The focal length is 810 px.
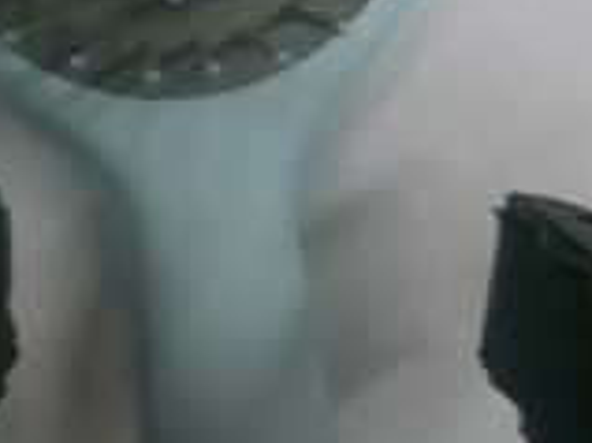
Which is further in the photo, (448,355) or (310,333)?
(448,355)

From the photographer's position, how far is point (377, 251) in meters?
0.125

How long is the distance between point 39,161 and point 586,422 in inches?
3.10

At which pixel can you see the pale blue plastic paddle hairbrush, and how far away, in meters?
(202, 147), 0.089 meters

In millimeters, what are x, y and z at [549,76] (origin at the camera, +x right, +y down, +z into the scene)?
(37, -22, 128)

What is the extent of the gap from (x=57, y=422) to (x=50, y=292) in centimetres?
2.0

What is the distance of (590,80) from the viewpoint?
129 millimetres

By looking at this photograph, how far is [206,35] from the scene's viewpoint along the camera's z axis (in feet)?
0.284

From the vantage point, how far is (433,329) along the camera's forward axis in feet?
0.418

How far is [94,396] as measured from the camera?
0.119m

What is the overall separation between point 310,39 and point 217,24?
10 mm

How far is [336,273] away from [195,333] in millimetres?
38

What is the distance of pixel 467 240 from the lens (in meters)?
0.127

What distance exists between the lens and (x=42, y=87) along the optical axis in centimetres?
8.6

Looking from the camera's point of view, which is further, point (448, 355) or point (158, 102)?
point (448, 355)

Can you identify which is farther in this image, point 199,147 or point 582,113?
point 582,113

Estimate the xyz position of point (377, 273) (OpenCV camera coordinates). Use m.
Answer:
(0.012, 0.008, 0.125)

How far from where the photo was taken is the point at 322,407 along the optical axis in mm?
94
